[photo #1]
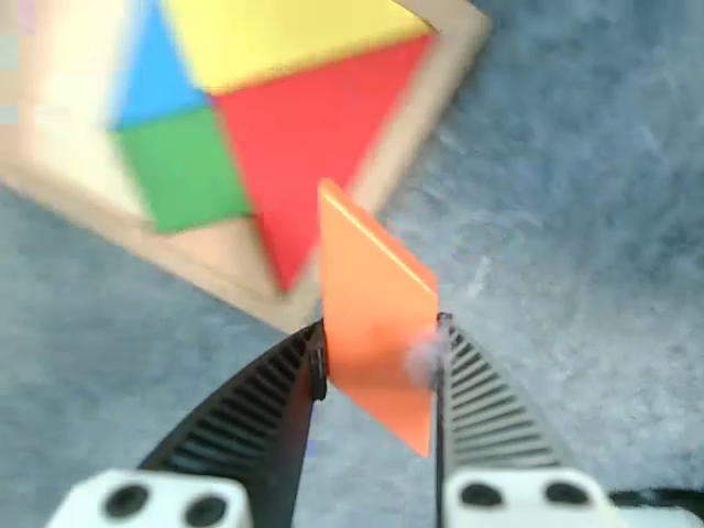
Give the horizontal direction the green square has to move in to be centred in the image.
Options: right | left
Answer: right
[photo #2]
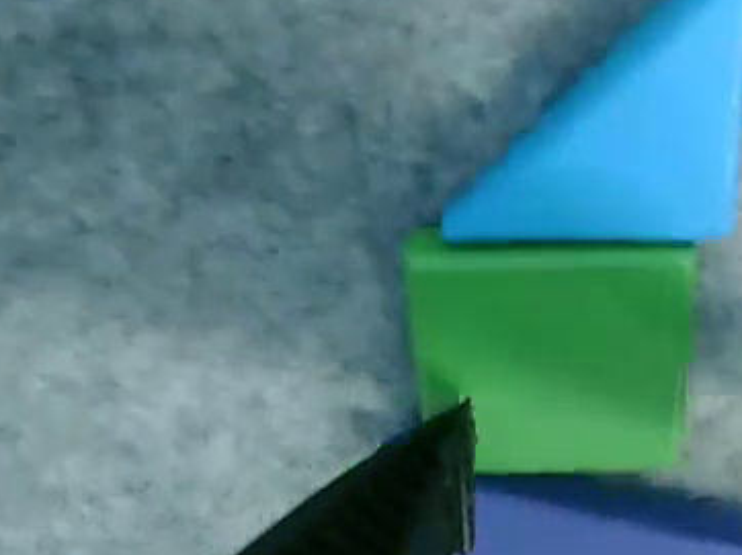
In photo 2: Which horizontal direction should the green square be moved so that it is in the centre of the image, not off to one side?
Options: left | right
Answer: left
